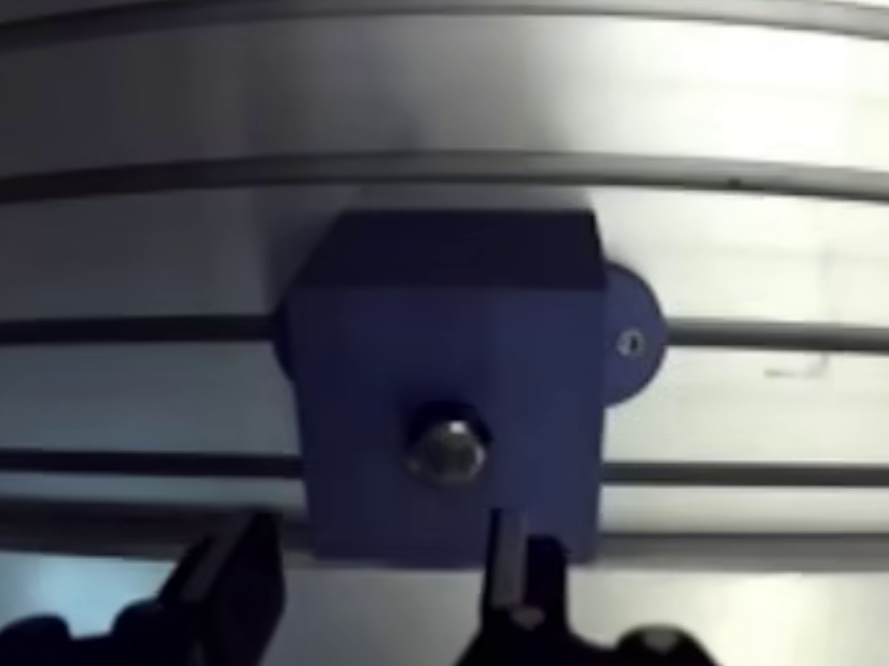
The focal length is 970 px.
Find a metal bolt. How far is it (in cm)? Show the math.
Pixel: (449, 446)
Edges: (406, 453), (487, 453)
Apparent span = 487 − 406 = 81 px
True span ≈ 1.9 cm
Distance = focal length × true span / apparent span = 970 × 1.9 / 81 = 22.8 cm
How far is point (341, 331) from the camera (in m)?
0.215
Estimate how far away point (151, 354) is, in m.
0.292
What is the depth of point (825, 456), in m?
0.311
